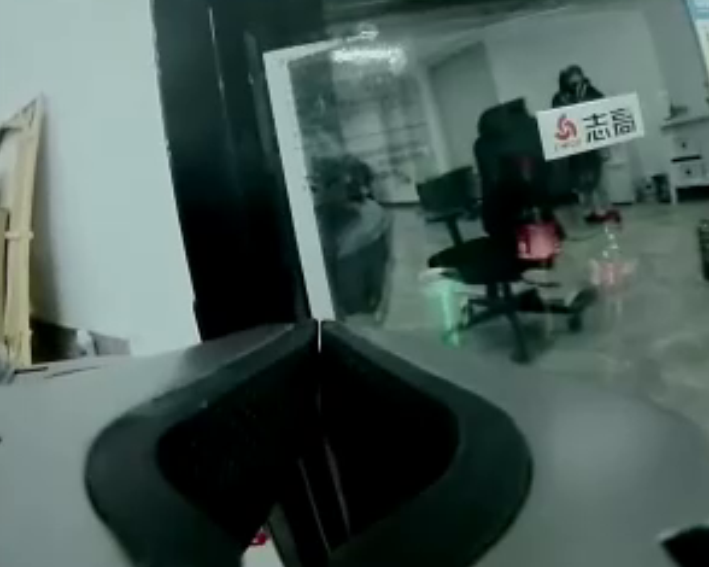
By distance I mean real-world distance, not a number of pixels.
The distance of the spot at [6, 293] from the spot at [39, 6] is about 132 centimetres.
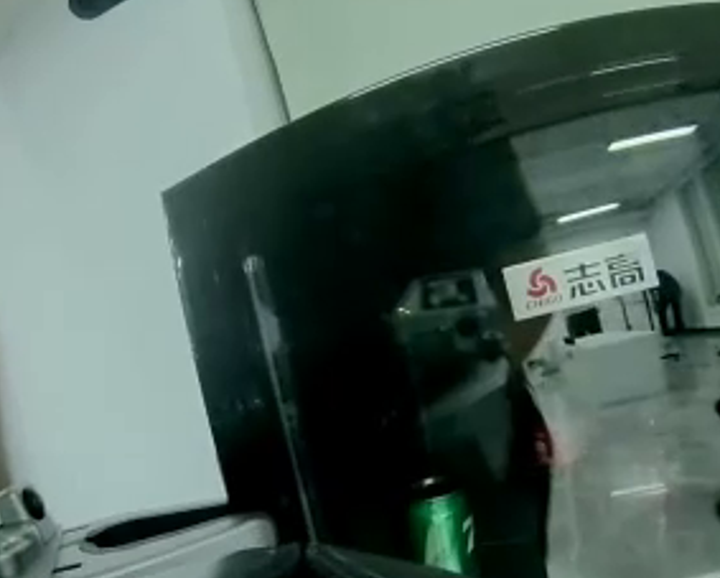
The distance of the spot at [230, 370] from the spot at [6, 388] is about 151 centimetres.
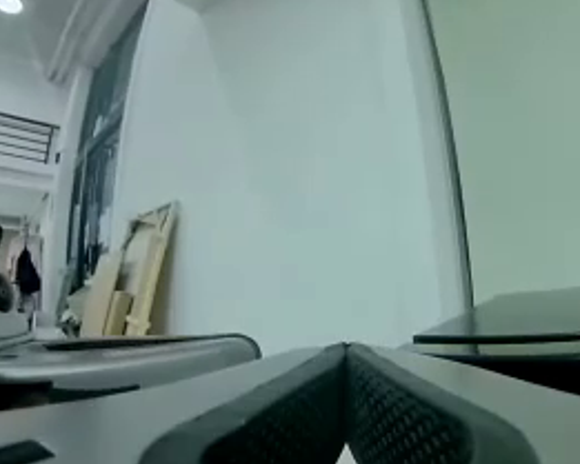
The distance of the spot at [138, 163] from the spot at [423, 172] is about 198 centimetres.
